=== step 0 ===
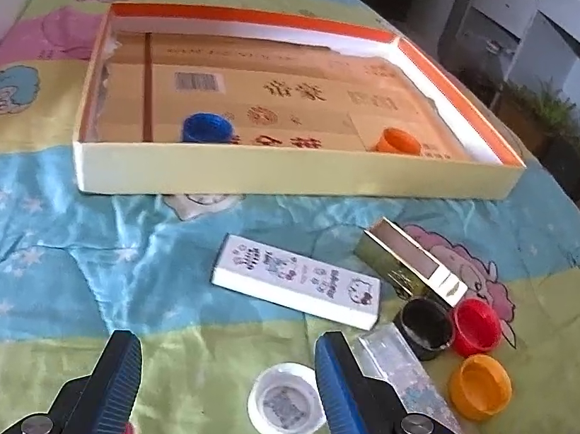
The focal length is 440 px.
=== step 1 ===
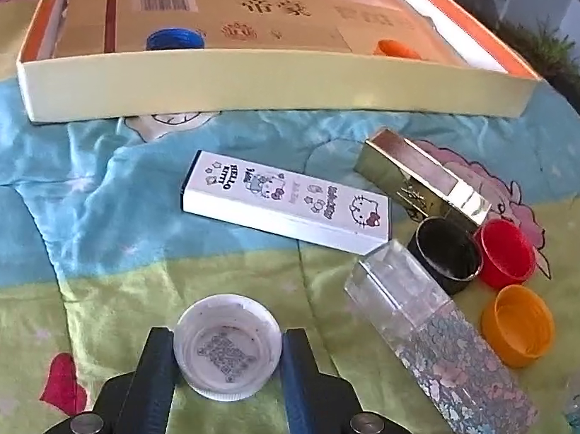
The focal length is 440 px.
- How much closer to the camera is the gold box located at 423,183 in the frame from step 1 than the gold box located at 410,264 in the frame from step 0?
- 3.9 centimeters
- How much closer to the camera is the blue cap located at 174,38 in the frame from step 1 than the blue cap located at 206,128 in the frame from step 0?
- 4.5 centimeters
